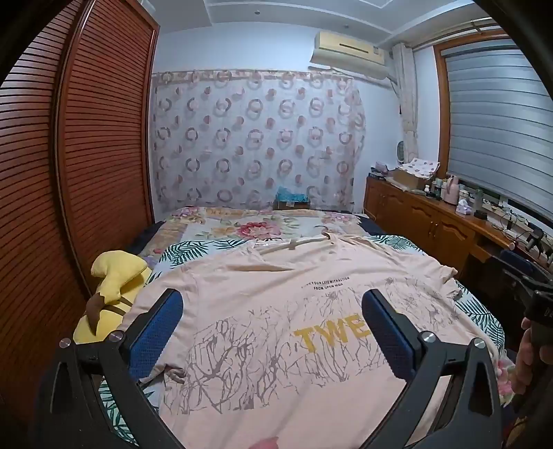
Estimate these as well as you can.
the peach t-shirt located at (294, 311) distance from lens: 0.291 m
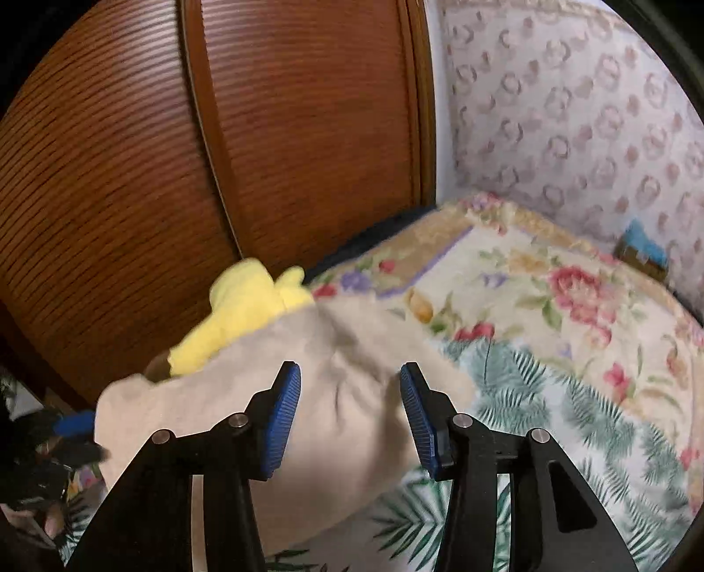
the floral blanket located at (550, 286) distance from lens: 0.575 m
